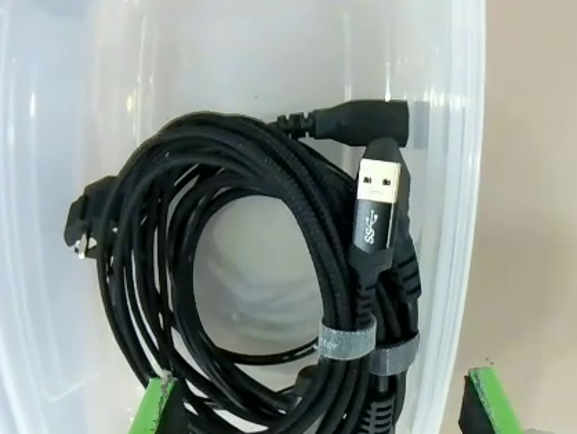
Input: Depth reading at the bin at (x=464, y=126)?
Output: 152 mm
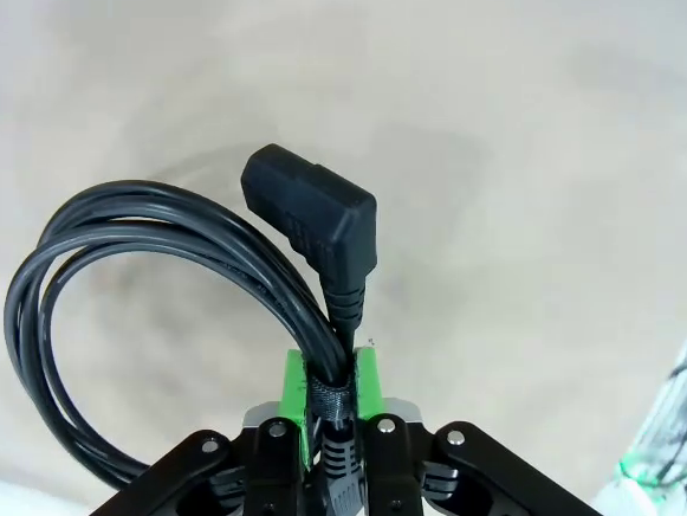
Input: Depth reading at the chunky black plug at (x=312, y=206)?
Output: 106 mm
